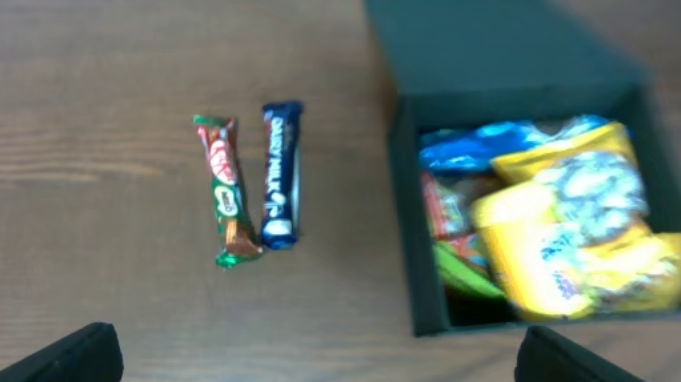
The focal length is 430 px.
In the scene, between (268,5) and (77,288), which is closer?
(77,288)

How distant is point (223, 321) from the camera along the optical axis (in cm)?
34.8

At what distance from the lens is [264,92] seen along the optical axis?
427 millimetres

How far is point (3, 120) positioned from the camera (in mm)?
403

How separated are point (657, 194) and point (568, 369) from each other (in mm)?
344

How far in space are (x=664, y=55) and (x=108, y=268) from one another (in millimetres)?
582

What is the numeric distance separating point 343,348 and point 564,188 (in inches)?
8.48

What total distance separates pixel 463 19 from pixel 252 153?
268 mm

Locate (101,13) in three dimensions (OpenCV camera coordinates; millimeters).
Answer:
(-259, -193, 453)

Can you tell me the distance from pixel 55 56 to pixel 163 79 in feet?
0.40

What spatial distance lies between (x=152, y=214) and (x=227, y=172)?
3.19 inches

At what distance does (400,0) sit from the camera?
47.5 centimetres

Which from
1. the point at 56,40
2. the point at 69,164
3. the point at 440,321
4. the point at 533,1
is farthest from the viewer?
the point at 533,1

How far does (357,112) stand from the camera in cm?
42.4

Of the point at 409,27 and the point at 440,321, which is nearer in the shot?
the point at 440,321

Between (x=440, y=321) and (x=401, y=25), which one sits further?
(x=401, y=25)

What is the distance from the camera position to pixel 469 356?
350 mm

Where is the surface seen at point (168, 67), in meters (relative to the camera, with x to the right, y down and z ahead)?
(-0.176, -0.127, 0.432)

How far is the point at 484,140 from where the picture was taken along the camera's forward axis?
1.203 feet

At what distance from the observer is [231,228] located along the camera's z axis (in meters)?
0.35

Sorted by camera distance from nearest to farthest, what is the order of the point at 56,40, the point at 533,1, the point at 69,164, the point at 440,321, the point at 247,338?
the point at 440,321 < the point at 247,338 < the point at 69,164 < the point at 56,40 < the point at 533,1

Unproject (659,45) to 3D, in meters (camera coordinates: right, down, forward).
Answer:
(0.331, -0.151, 0.469)

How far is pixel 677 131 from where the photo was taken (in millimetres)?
433
